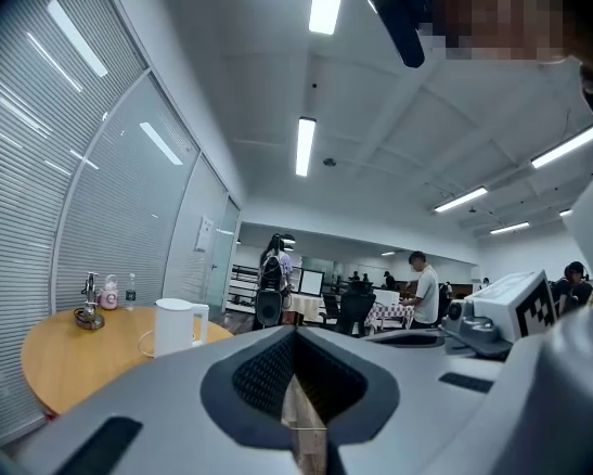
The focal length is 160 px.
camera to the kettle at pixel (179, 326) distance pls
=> I'd estimate 0.44 meters.
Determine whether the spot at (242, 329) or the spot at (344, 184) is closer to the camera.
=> The spot at (242, 329) is closest.
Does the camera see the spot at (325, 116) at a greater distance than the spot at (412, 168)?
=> no
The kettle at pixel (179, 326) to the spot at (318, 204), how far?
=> 3.83 meters
